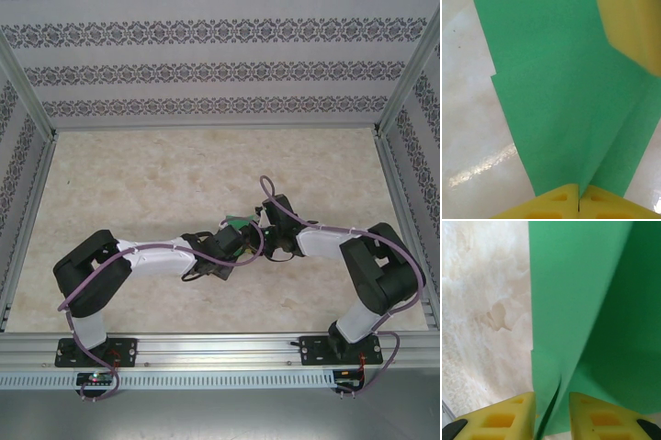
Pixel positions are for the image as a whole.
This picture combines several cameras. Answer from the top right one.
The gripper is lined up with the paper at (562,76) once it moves 0.007 m to the left and 0.037 m up.
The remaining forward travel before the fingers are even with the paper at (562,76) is 0.028 m.
